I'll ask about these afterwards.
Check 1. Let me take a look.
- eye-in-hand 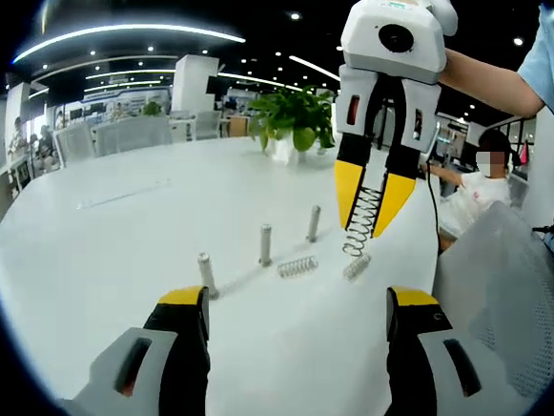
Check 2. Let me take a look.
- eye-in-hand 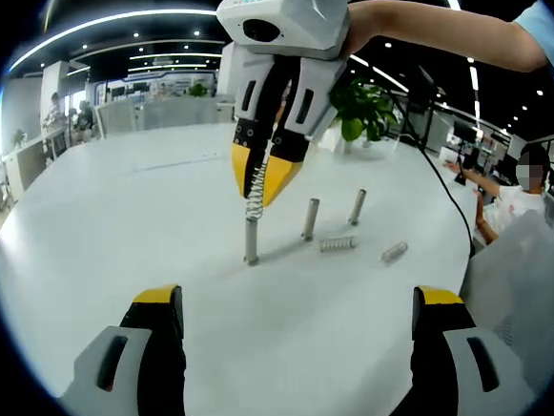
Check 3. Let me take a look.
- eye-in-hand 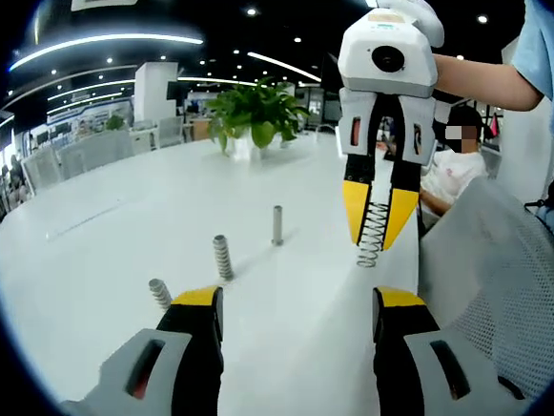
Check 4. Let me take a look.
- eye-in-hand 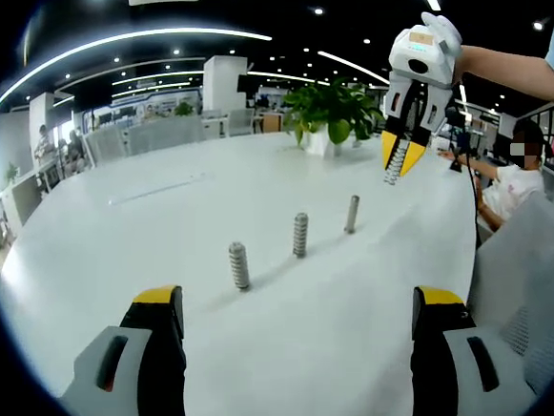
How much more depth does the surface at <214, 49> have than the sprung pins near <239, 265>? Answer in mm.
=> Roughly 3573 millimeters.
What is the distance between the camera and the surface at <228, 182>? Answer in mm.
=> Roughly 465 millimeters.
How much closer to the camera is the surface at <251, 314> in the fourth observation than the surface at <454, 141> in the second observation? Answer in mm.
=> 3353 millimeters.
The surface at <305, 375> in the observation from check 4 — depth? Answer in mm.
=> Roughly 116 millimeters.
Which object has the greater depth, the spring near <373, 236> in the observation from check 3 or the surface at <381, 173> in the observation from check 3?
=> The surface at <381, 173> in the observation from check 3.
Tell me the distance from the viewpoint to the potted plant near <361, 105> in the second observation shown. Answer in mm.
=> Roughly 552 millimeters.
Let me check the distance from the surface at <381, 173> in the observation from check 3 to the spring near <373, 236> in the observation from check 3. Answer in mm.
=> Roughly 626 millimeters.
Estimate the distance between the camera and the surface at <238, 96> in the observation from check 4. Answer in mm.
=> Roughly 4318 millimeters.
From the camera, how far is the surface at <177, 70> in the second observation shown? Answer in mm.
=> Roughly 4004 millimeters.
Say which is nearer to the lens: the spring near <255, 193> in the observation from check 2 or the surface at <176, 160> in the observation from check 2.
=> The spring near <255, 193> in the observation from check 2.
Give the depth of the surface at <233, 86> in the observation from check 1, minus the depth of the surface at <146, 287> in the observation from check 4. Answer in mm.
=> 4879 millimeters.
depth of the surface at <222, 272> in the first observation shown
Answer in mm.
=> Roughly 235 millimeters.
